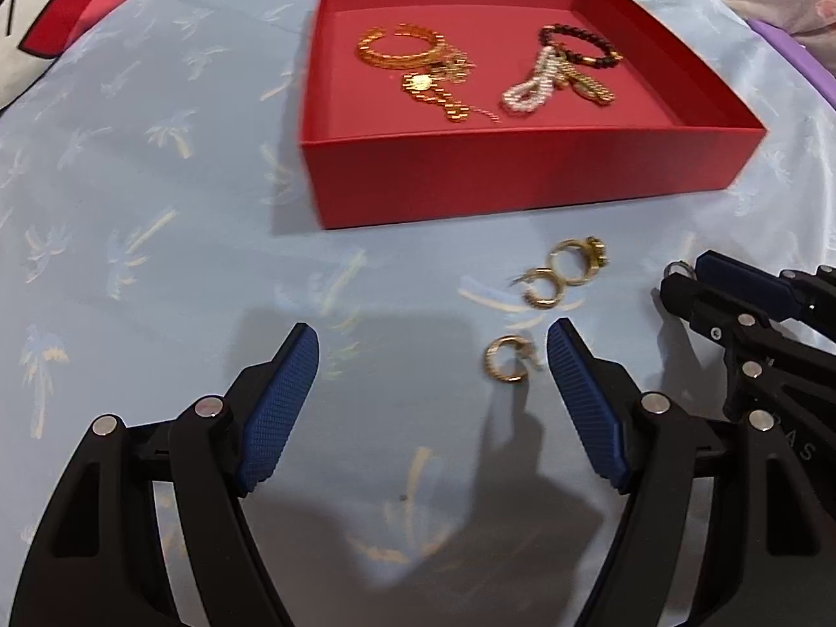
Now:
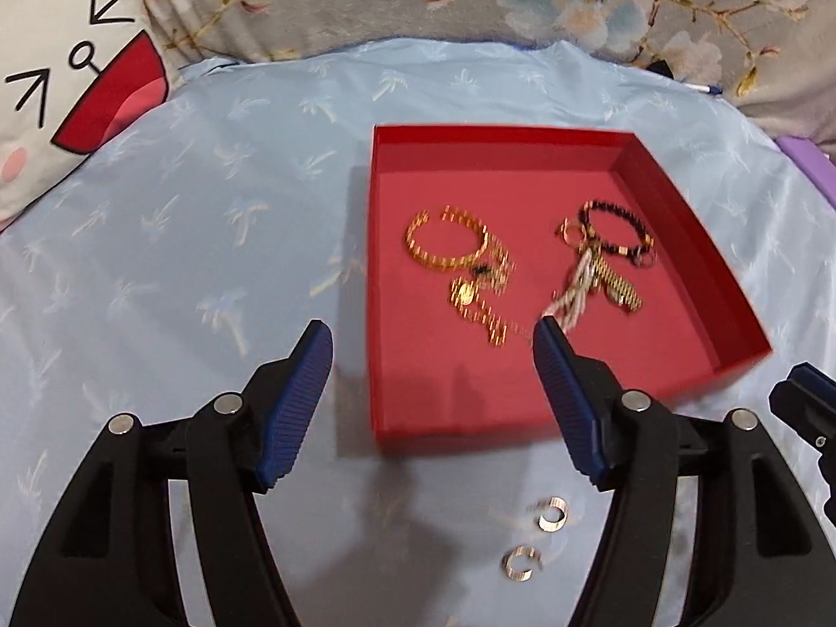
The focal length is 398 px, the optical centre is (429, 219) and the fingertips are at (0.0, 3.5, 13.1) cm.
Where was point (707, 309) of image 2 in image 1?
[687, 109]
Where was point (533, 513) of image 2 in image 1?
[520, 288]
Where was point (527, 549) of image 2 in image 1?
[515, 341]
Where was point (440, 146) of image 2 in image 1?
out of view
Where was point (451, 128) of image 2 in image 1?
out of view
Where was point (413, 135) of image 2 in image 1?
out of view
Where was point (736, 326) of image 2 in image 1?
[724, 115]
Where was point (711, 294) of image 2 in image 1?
[691, 94]
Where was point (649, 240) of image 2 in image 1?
[616, 56]
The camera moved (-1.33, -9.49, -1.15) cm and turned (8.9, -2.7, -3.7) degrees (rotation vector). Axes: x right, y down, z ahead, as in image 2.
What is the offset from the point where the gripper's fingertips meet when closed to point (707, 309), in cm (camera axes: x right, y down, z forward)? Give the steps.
Match in image 1: (687, 109)
Lens distortion: too large to triangulate
Depth by eye ≈ 23.7 cm
Right of the camera ≈ 20.6 cm
Down from the camera ≈ 6.6 cm
Offset = (right, down, depth) - fingertips = (20.6, 6.6, 23.7) - (0.0, 3.5, 13.1) = (20.6, 3.1, 10.6) cm
Between the fingers? no
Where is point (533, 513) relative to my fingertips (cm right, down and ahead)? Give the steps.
Match in image 1: (520, 288)
Lens distortion: too large to triangulate
Depth by eye ≈ 15.7 cm
Right of the camera ≈ 5.3 cm
Down from the camera ≈ 14.9 cm
Offset = (right, down, depth) - fingertips = (5.3, 14.9, 15.7) - (0.0, 3.5, 13.1) = (5.3, 11.4, 2.6) cm
Between the fingers? no
